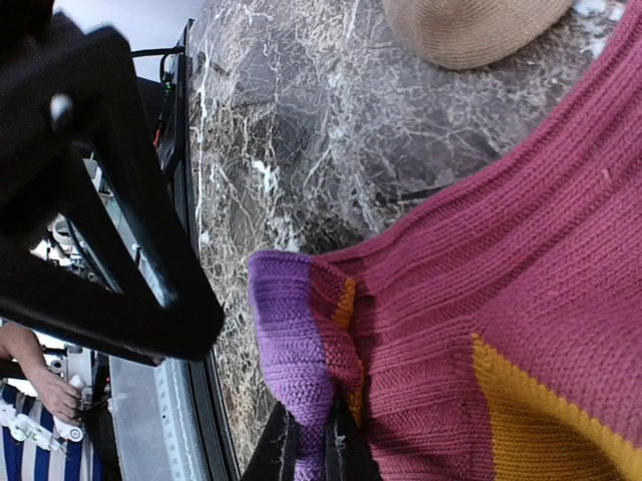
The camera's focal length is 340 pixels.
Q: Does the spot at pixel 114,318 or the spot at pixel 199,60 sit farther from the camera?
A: the spot at pixel 199,60
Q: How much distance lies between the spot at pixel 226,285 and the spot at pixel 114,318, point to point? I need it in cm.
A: 11.4 cm
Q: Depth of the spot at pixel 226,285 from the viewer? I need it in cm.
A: 17.4 cm
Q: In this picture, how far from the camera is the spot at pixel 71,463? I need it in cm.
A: 57.7 cm
